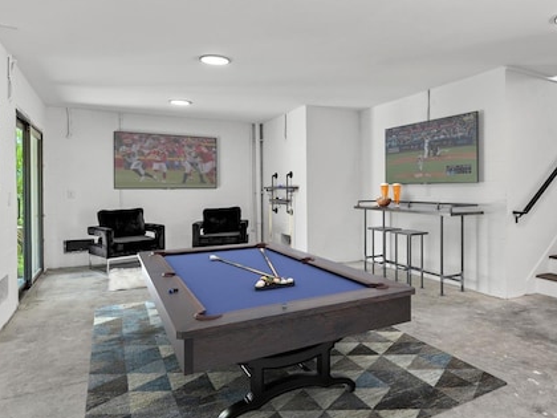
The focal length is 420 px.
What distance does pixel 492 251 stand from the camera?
4171mm

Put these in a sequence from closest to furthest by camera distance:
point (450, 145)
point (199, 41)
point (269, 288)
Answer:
point (269, 288) < point (199, 41) < point (450, 145)

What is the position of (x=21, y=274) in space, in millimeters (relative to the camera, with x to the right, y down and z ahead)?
(-2836, 714, 5179)

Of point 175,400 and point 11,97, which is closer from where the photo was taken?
point 175,400

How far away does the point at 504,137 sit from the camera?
4.01 metres

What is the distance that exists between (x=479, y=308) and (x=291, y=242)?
3.38 m

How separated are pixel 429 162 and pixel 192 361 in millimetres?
4003

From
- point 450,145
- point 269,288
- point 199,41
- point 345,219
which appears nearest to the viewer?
point 269,288

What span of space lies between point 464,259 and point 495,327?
1.39 metres

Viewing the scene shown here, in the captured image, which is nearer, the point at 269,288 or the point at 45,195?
the point at 269,288

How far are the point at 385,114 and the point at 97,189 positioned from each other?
449 centimetres

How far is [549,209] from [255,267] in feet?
11.3

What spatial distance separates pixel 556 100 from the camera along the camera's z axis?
428 cm

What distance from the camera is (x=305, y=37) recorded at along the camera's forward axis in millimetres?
3305

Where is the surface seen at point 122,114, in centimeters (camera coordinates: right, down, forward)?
(-240, -149, 688)

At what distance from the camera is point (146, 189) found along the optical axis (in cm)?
707

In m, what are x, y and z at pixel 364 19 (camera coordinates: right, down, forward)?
(0.61, -1.36, 2.87)

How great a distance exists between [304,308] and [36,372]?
6.62ft

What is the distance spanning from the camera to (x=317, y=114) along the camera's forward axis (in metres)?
6.12

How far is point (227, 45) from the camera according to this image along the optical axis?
11.7ft

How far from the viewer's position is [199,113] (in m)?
6.77

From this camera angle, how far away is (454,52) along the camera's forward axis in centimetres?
352

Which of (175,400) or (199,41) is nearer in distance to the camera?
(175,400)
